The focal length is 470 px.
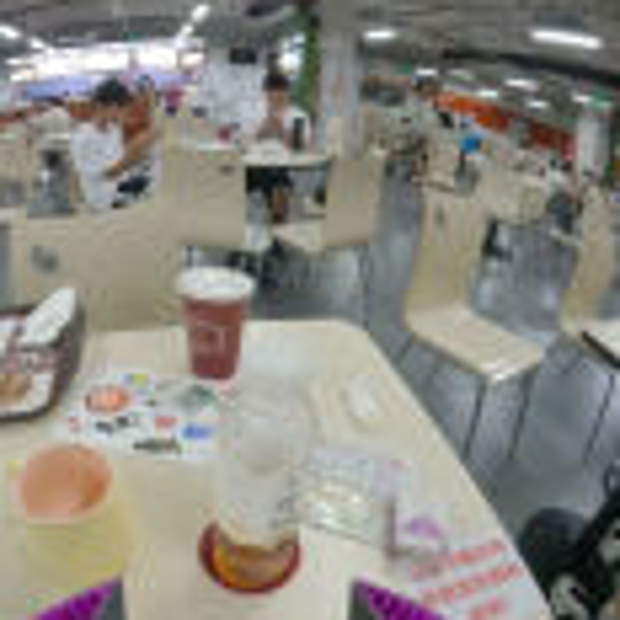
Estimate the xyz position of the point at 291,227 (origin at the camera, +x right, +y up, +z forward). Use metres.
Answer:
(-0.082, 0.409, 2.268)

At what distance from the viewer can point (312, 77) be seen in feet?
22.859

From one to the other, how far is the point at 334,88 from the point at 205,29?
4.032m

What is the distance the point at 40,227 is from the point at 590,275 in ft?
6.631

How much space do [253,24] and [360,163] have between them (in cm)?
914.7

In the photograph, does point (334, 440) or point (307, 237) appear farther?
point (307, 237)

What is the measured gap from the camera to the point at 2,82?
24.104ft

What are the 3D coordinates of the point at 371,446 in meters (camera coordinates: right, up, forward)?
(0.072, -0.150, 0.510)

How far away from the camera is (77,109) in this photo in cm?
554.3

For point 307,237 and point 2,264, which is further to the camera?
point 2,264

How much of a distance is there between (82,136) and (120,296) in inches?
72.34

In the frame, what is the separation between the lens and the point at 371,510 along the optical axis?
421 millimetres

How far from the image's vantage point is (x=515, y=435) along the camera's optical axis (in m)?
1.654

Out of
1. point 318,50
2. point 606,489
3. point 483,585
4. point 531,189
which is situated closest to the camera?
point 483,585

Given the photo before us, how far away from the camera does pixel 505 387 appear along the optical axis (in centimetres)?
215.3

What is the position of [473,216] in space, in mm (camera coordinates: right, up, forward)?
(581, 354, 1579)

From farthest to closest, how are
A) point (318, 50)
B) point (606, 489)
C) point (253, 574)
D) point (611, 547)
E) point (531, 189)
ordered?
point (318, 50) → point (531, 189) → point (606, 489) → point (611, 547) → point (253, 574)

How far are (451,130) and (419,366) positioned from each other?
4.533 metres

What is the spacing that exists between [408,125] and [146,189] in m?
5.804

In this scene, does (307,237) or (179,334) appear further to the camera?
(307,237)

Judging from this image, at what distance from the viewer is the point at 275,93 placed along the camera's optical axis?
2.914 m

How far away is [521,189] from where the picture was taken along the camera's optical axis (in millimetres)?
3413

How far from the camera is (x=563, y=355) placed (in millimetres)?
2588
